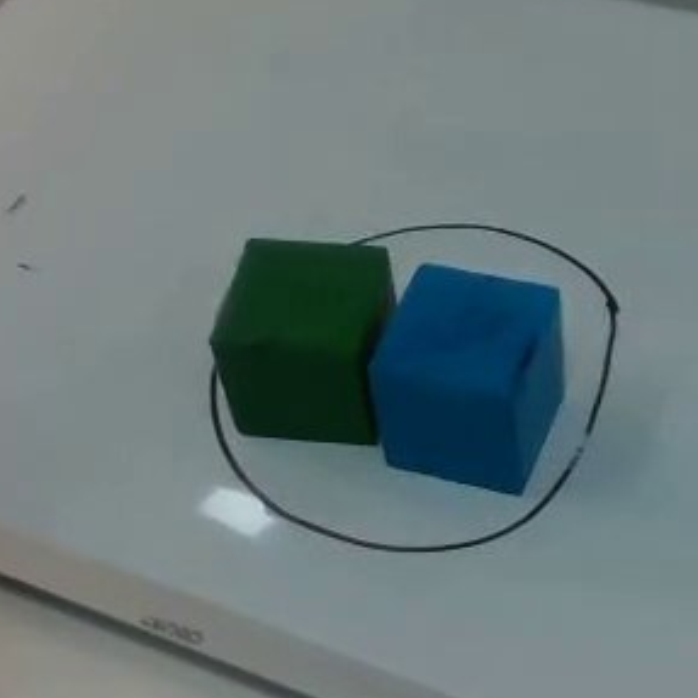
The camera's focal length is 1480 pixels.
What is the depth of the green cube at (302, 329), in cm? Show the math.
Physical size ≈ 6.6 cm
Edge pixels: (295, 439), (309, 245)
Size in the image = √((309 - 295)² + (439 - 245)²) = 195 px
Depth = focal length × physical size / size in the image = 1480 × 6.6 / 195 = 50.1 cm
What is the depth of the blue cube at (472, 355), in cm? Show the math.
Physical size ≈ 6.9 cm
Edge pixels: (443, 478), (491, 275)
Size in the image = √((491 - 443)² + (478 - 275)²) = 209 px
Depth = focal length × physical size / size in the image = 1480 × 6.9 / 209 = 48.9 cm
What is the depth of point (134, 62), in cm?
67.4
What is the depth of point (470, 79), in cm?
64.4
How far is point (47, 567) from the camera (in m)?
0.491
